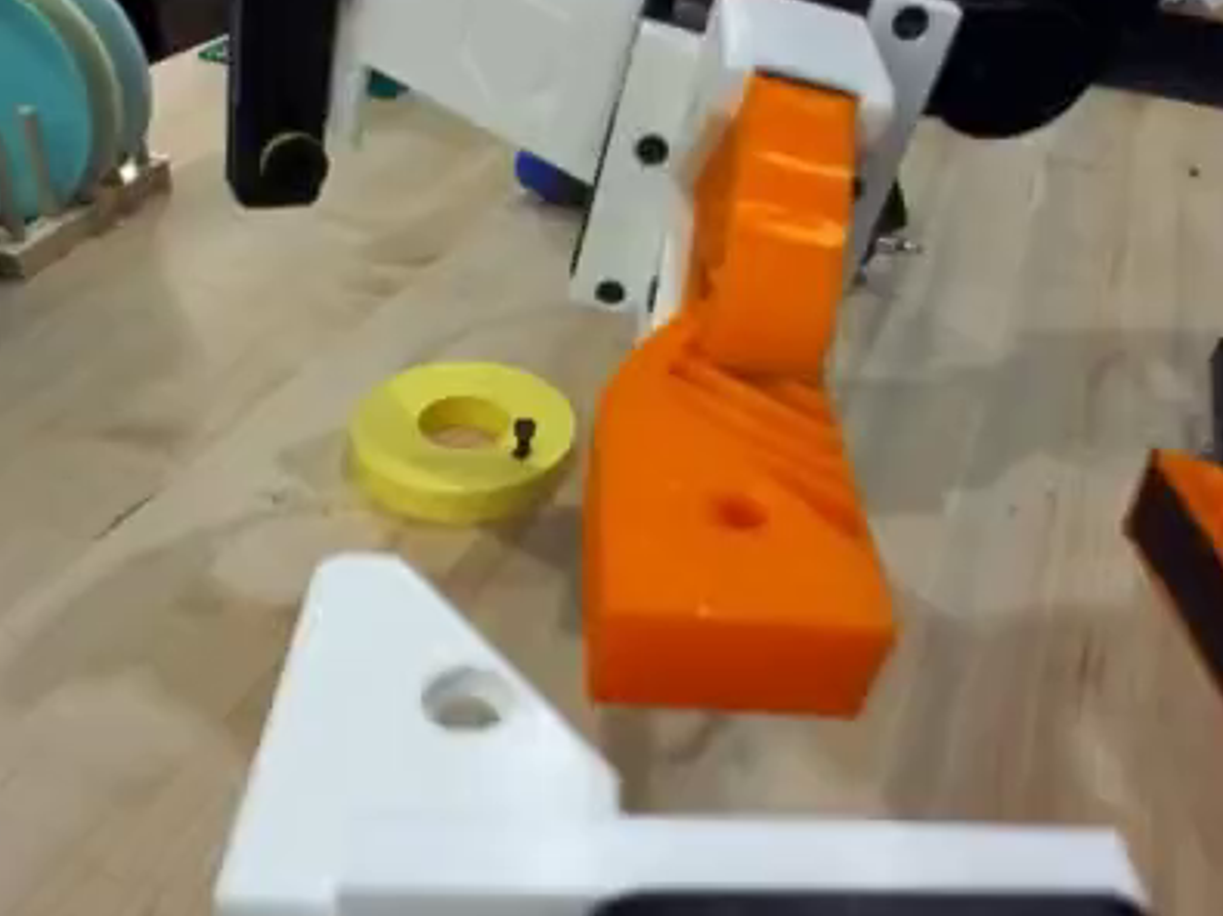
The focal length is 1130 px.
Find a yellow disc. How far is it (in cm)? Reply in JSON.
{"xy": [444, 428], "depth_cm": 46.7}
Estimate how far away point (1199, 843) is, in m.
0.33
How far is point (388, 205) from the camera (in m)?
0.64
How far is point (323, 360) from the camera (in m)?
0.51
